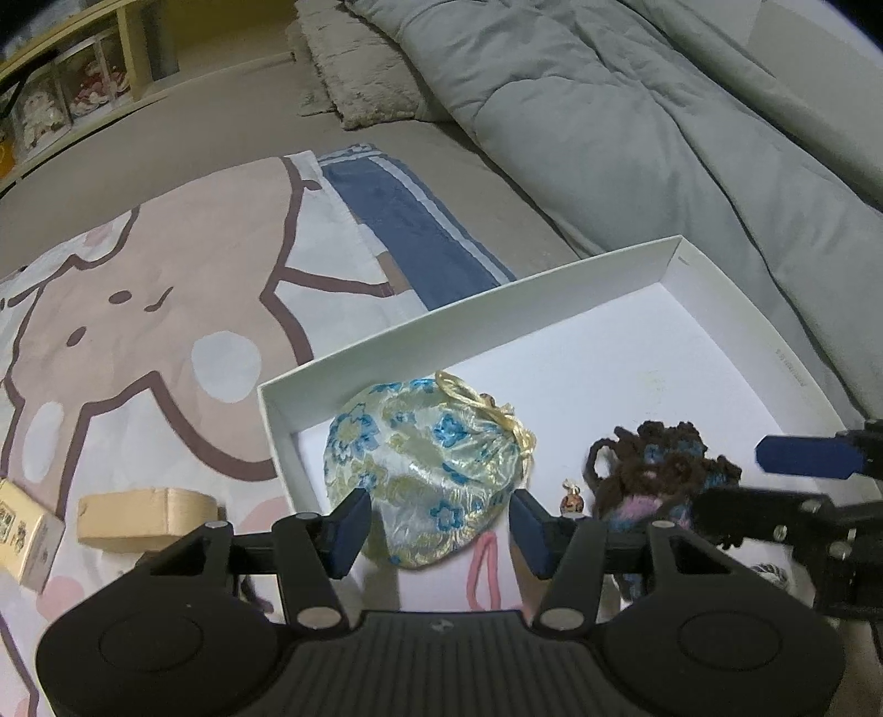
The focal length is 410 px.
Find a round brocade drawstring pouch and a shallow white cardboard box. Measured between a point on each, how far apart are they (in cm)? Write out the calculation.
Round brocade drawstring pouch: at (440, 456), depth: about 18.1 cm
Shallow white cardboard box: at (627, 337), depth: about 26.3 cm
Difference across the image: about 14.7 cm
Depth difference = 26.3 - 18.1 = 8.2 cm
Straight-line distance = sqrt(difference across the image^2 + depth difference^2) = sqrt(14.7^2 + 8.2^2) = 16.8 cm
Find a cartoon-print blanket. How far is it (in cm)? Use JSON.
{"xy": [142, 335], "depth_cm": 24.2}
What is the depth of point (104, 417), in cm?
20.6
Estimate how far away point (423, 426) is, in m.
0.188
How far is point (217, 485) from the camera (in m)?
0.197
